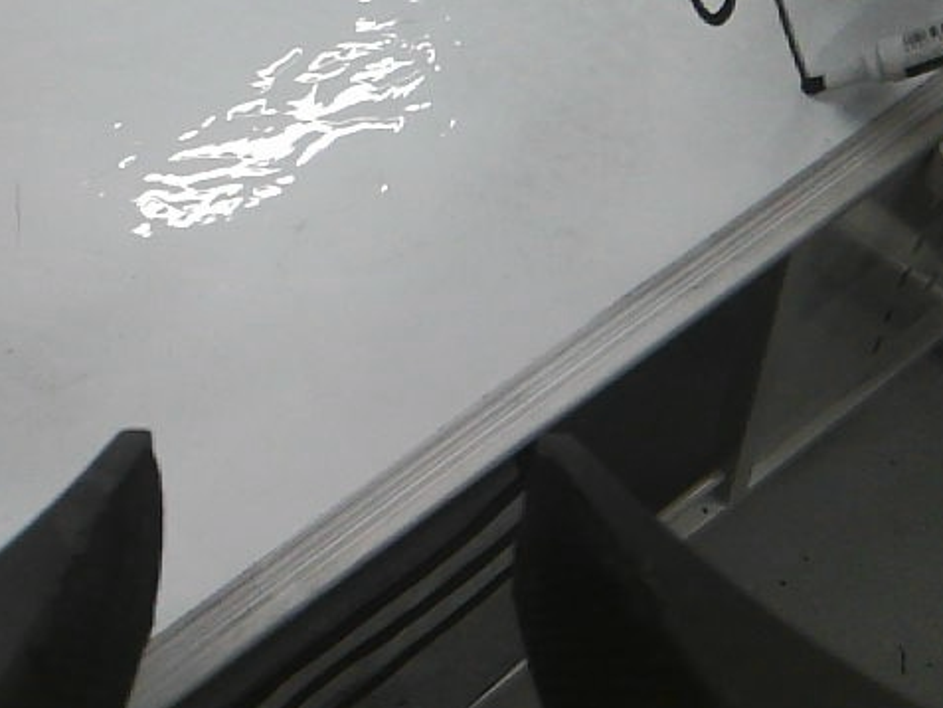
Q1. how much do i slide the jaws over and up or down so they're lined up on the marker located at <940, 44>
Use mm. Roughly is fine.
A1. right by 181 millimetres, up by 19 millimetres

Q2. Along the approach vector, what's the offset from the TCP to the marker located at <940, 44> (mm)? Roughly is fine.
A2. 192 millimetres

